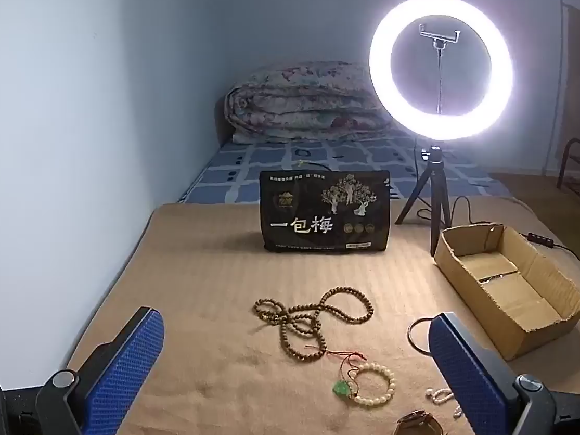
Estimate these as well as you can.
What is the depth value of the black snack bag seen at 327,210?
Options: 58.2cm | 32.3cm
58.2cm
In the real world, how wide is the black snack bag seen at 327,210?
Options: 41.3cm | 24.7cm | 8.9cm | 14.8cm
14.8cm
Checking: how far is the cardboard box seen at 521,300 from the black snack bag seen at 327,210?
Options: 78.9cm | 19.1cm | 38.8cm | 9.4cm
38.8cm
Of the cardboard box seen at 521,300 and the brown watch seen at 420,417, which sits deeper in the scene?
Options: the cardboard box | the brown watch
the cardboard box
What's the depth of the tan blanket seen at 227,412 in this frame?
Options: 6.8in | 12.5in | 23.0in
12.5in
